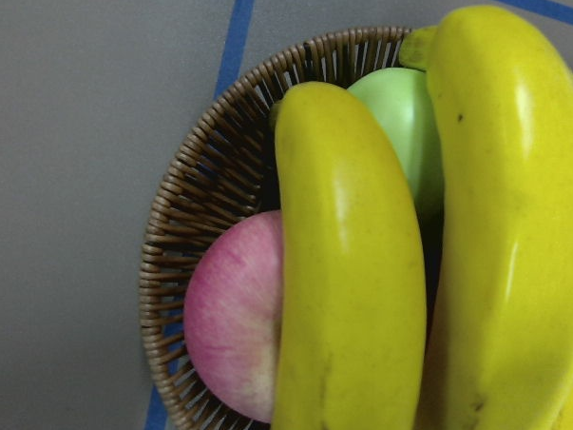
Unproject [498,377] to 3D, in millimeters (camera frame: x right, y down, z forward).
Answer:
(57, 44, 118)

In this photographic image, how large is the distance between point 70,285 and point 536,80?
21.5 centimetres

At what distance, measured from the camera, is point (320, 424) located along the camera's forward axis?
0.120 meters

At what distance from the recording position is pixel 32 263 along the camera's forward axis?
0.216 meters

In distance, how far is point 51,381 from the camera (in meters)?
0.218

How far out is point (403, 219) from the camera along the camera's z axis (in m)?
0.126

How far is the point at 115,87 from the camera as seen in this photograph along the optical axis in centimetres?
22.1

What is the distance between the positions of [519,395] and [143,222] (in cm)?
17.8

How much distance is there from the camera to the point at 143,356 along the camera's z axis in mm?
224

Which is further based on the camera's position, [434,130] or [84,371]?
[84,371]

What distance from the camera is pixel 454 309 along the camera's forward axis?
127 millimetres

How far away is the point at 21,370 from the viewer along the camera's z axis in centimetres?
21.6

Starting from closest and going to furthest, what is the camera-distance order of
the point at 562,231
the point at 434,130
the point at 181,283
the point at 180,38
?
the point at 562,231, the point at 434,130, the point at 181,283, the point at 180,38

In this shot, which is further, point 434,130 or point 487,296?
point 434,130

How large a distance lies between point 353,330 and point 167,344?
10.4 cm

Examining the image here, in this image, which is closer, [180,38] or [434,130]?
[434,130]

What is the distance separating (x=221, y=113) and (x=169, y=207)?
0.046 metres

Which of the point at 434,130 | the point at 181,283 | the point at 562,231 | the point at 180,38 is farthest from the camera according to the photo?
the point at 180,38

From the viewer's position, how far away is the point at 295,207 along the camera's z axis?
0.427 feet

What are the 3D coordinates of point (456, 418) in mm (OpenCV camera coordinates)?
(49, 58, 125)

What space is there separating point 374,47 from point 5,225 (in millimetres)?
196

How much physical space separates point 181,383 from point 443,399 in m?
0.112

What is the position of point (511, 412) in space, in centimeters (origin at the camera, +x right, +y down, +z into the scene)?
(6.2, 5.4, 12.0)
